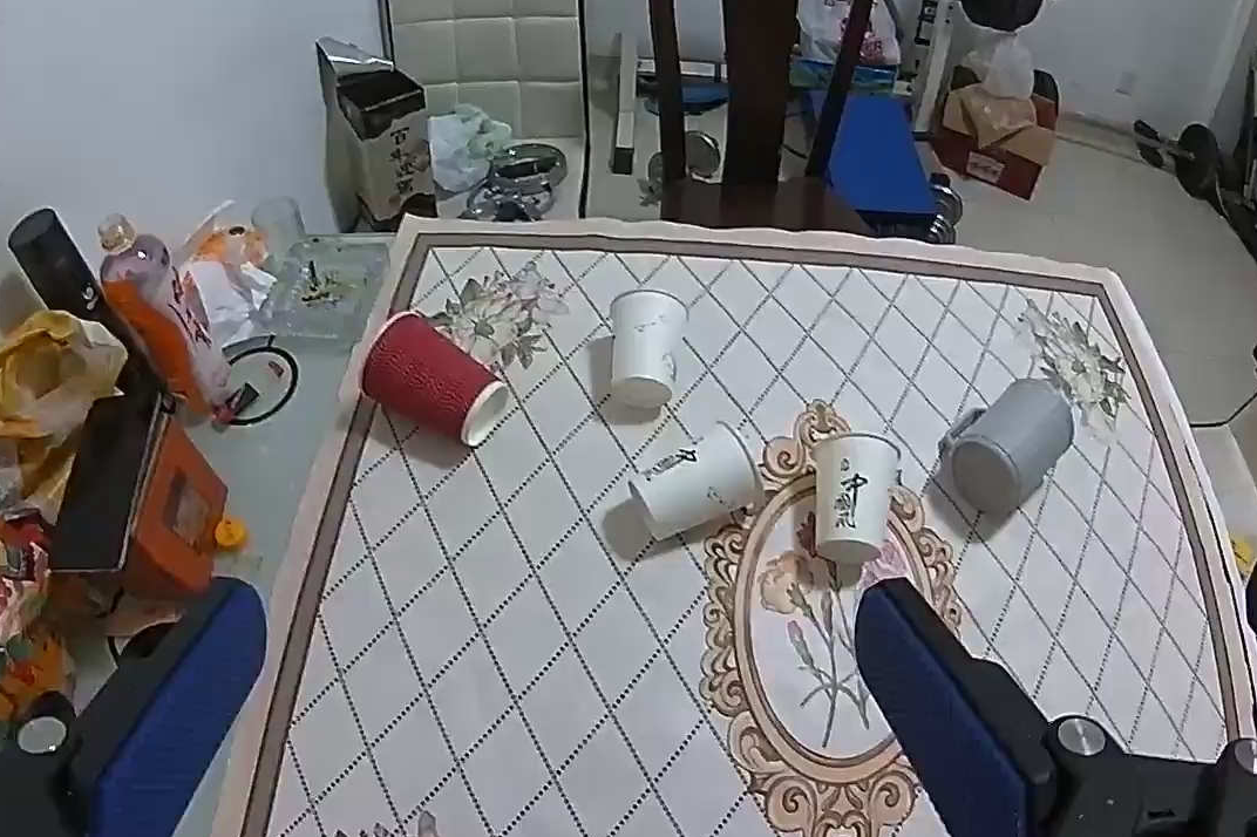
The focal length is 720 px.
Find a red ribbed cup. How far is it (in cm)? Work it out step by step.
Location: (430, 379)
Edges: (407, 422), (458, 346)
Size in pixels = sqrt((458 - 407)^2 + (422 - 346)^2) = 92 px
Physical size ≈ 7.8 cm
Distance = focal length * physical size / size in pixels = 720 * 7.8 / 92 = 61.0 cm
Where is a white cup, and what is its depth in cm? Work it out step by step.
Location: (643, 349)
Edges: (646, 419), (648, 289)
Size in pixels = sqrt((648 - 646)^2 + (419 - 289)^2) = 130 px
Physical size ≈ 11.5 cm
Distance = focal length * physical size / size in pixels = 720 * 11.5 / 130 = 63.7 cm
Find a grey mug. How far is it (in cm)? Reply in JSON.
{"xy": [1011, 441], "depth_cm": 50.1}
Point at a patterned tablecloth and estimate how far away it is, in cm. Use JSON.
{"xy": [502, 701], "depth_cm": 48.1}
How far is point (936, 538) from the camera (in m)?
0.535
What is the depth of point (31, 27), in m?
0.470
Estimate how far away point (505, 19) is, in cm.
131.3
